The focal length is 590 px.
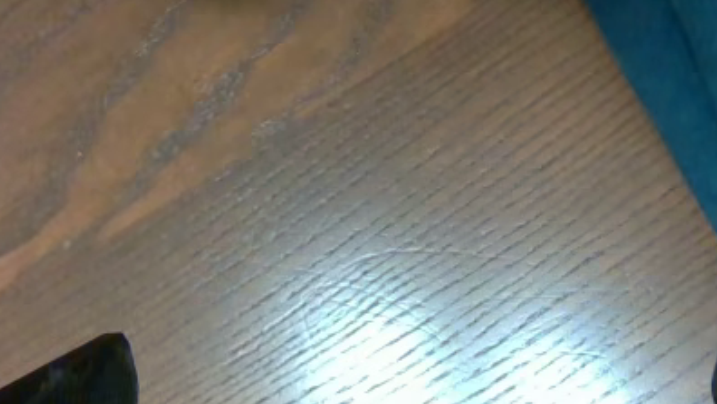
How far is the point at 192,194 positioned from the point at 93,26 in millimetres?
59

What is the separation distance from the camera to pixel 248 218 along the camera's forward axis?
0.193 metres

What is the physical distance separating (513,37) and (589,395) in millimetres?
122

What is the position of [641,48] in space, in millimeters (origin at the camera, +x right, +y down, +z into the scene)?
(82, -44, 159)

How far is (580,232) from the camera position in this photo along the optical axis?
0.596 feet

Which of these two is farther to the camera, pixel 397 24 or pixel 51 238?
pixel 51 238

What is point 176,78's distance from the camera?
18.4 cm

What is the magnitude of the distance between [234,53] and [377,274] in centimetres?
8.2

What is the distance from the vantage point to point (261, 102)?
0.183m

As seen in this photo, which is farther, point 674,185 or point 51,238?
point 51,238

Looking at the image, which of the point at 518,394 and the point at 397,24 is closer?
the point at 397,24

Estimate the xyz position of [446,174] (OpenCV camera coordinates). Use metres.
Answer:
(0.028, -0.009, 0.182)

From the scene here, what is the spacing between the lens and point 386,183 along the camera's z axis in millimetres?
185

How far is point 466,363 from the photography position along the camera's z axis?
198mm

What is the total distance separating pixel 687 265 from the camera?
0.180 meters

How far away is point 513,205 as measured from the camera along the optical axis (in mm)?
182

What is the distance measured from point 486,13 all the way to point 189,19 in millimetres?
89

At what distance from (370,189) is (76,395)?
4.40 inches

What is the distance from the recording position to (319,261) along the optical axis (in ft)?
0.636

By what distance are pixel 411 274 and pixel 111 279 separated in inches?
3.90

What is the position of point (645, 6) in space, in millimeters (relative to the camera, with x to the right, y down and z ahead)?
(81, -55, 155)
